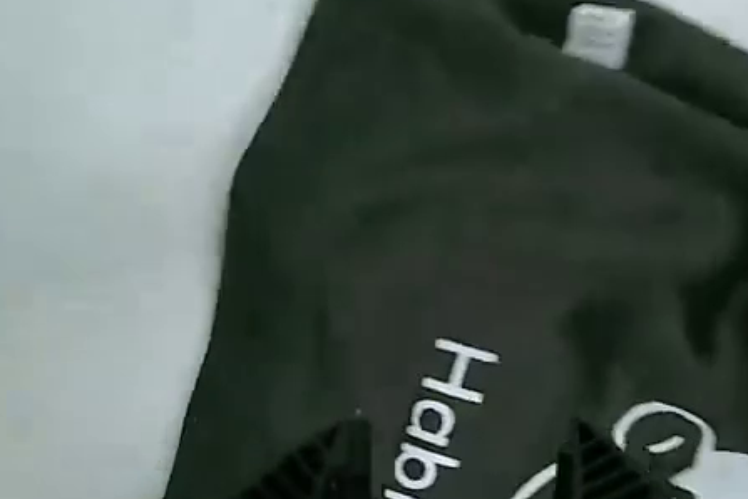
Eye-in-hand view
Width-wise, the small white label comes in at 18 mm.
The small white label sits 220 mm from the camera.
